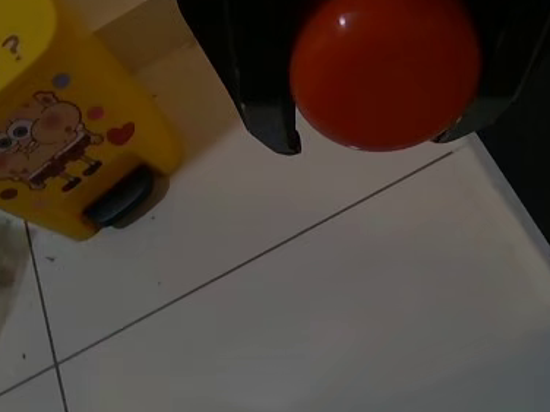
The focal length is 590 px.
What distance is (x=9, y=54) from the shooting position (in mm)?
430

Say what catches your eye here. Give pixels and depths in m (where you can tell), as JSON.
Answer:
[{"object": "red cap", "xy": [383, 53], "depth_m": 0.067}, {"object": "white tile floor", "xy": [325, 358]}]

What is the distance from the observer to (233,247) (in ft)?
2.145

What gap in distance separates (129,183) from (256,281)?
0.175 metres

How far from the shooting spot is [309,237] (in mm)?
637

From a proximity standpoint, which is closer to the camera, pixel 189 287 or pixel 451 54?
pixel 451 54

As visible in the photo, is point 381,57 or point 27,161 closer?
point 381,57

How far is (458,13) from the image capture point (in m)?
0.067

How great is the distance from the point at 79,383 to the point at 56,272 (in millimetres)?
128

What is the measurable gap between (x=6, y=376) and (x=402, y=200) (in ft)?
1.553

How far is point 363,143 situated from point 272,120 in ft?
0.048

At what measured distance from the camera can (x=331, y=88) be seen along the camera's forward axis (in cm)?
7.1

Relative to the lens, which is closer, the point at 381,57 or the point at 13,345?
the point at 381,57

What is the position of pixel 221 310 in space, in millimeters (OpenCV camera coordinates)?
(-56, 112, 639)

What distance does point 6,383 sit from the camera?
2.185ft

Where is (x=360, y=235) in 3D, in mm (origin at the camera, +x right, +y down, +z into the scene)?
(91, 32, 625)

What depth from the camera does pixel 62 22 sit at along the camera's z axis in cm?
43.3

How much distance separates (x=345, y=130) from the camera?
0.245 feet
